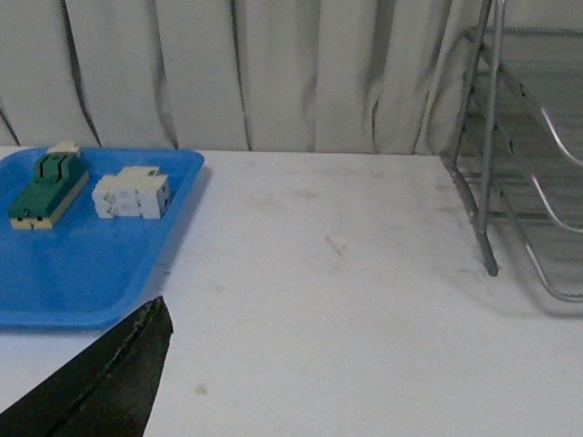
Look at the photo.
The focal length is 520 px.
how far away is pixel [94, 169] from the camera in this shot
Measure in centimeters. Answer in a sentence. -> Pixel [94, 169] sits 70.5 centimeters from the camera.
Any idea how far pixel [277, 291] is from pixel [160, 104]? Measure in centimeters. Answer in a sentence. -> In the real scene, pixel [277, 291] and pixel [160, 104] are separated by 36.5 centimeters, point to point.
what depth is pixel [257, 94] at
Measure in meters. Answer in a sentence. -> The distance between the lens and pixel [257, 94] is 0.707 meters.
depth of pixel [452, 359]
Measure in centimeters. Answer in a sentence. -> From where the picture was taken, pixel [452, 359] is about 42.8 centimeters away.
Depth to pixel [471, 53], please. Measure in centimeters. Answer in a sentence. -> Relative to the camera, pixel [471, 53] sits at a depth of 63.9 centimeters.
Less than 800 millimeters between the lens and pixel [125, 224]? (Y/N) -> Y
